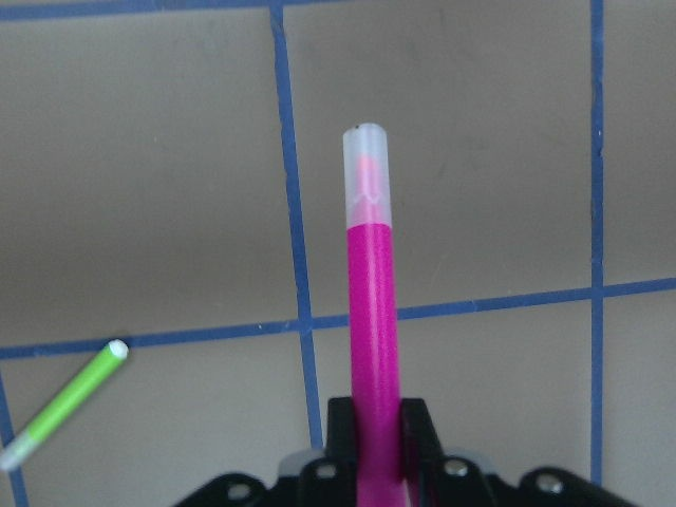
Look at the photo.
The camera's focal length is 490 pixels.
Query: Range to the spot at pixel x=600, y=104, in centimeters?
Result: The depth is 38 centimeters.
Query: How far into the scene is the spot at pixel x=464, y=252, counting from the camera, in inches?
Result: The depth is 15 inches.
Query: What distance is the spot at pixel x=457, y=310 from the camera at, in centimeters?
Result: About 40 centimeters from the camera.
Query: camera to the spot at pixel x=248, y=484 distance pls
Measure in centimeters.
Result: The camera is 11 centimeters from the spot at pixel x=248, y=484.
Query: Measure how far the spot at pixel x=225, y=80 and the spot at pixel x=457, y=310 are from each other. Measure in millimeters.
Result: About 250 millimeters.
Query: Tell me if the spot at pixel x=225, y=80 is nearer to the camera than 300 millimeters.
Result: no
